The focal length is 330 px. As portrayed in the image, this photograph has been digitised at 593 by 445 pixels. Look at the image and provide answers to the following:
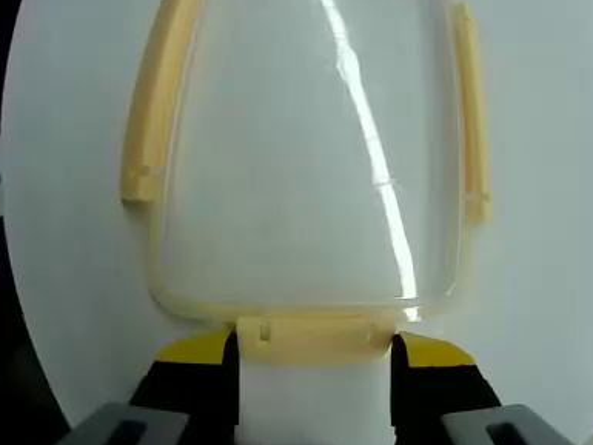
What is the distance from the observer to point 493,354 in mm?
146

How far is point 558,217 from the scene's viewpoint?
0.152 m

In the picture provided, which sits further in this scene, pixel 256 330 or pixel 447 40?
pixel 447 40

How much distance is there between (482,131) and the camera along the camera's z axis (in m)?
0.142

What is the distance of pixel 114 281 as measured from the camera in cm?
12.9

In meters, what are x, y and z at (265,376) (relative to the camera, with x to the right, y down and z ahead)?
(-0.014, 0.069, 0.134)

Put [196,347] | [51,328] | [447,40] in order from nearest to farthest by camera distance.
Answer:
[196,347]
[51,328]
[447,40]

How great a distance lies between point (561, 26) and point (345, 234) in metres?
0.254

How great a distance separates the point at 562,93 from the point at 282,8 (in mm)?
196

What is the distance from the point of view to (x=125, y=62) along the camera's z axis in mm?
131

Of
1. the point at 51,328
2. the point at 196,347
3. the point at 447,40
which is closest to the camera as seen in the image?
the point at 196,347

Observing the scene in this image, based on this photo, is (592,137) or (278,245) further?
(592,137)

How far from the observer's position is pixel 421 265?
0.143m

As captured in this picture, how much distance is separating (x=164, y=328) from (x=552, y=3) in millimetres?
359

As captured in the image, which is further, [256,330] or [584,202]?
[584,202]

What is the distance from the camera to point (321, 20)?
14.0 centimetres

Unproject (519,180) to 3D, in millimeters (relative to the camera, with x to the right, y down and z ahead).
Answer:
(124, -21, 149)

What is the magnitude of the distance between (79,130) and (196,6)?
0.086 meters

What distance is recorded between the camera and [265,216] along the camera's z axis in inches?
5.34

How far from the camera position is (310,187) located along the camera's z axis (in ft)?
0.449

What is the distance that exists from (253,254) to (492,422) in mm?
107

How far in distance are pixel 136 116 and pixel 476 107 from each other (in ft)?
0.548

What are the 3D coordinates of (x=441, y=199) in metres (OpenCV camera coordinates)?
(0.069, -0.010, 0.143)
